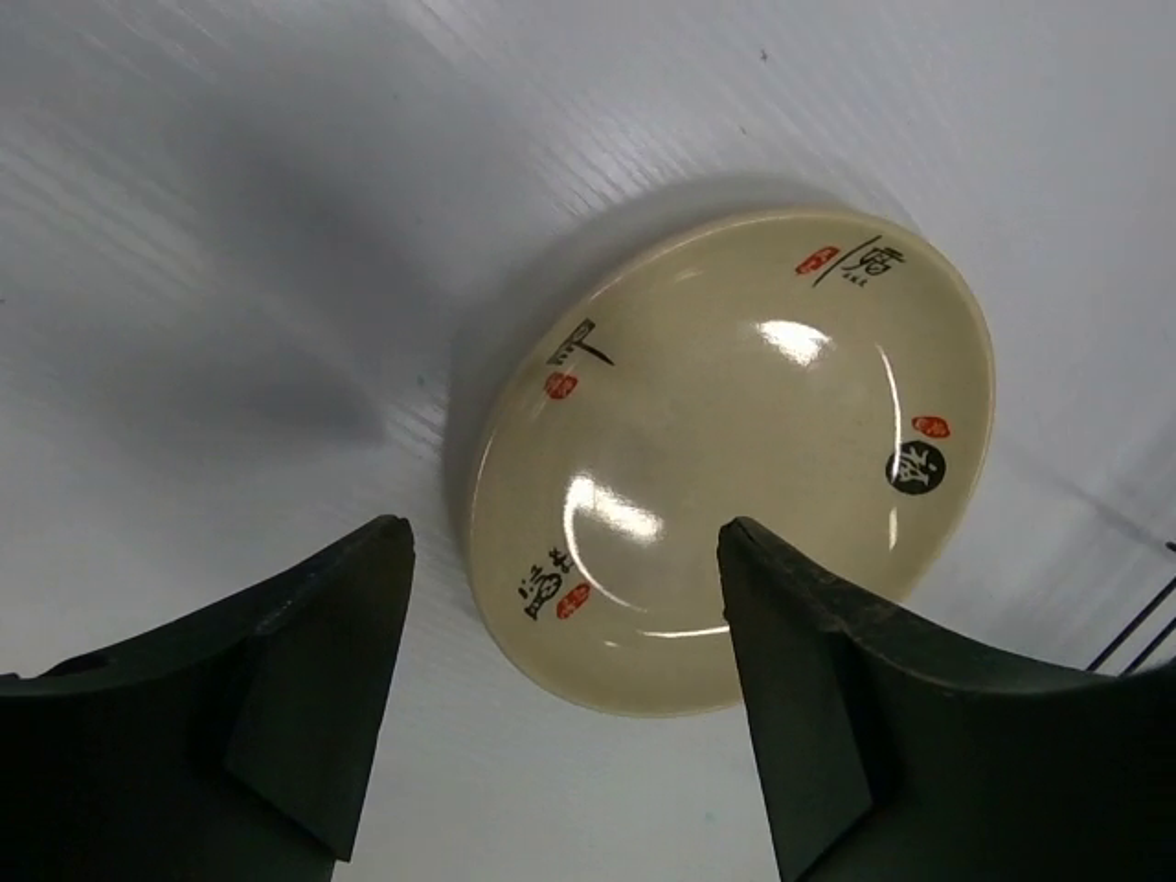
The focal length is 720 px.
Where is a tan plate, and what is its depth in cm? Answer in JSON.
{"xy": [781, 368], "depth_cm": 19.0}
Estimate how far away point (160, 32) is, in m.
0.121
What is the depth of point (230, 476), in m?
0.159
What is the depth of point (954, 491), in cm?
21.3
